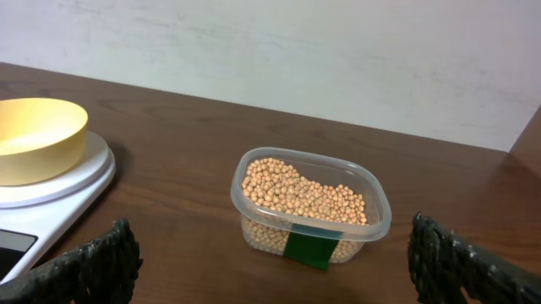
Input: How close are the fingertips to the scale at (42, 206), distance-wise (inches)? Roughly is fine. Write numbers in words.
Output: Eleven inches
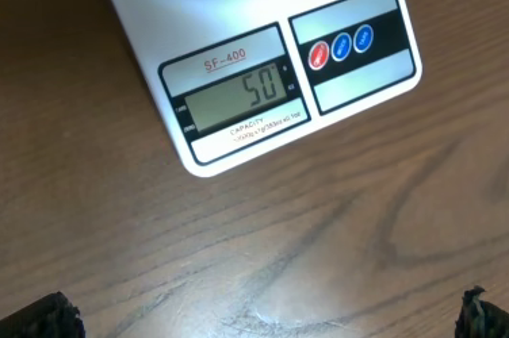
Input: How close are the fingertips to the scale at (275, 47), distance-wise (inches)? Roughly is fine. Write numbers in words.
Output: Seven inches
